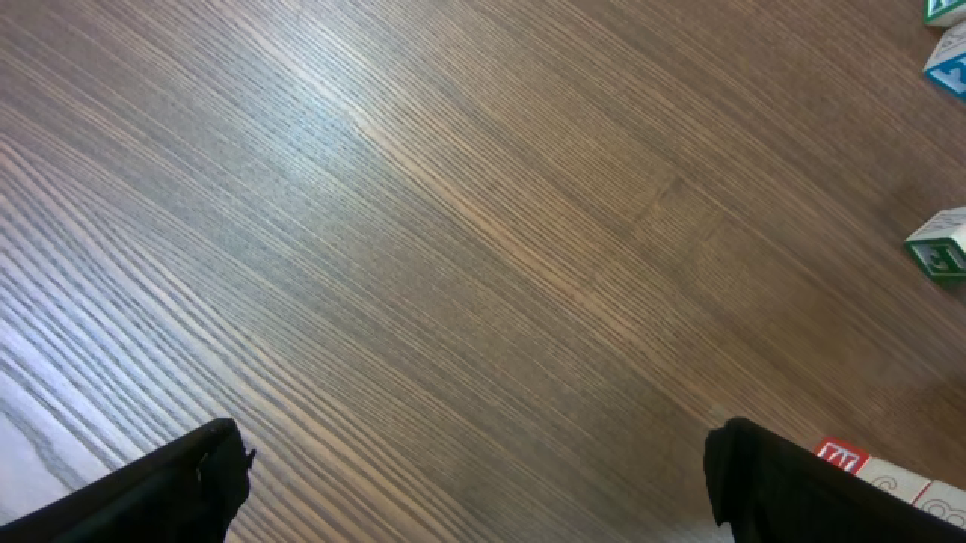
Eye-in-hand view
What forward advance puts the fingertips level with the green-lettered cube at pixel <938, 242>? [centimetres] Something like 18.1 centimetres.
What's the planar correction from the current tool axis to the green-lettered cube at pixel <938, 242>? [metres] Shift 0.253 metres to the right and 0.032 metres down.
